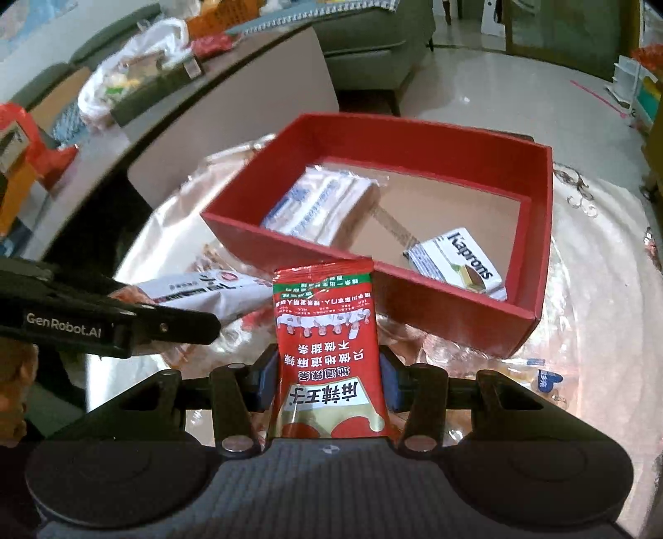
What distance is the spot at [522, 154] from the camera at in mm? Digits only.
231
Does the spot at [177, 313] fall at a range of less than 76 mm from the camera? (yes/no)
No
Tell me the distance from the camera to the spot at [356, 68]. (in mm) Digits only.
726
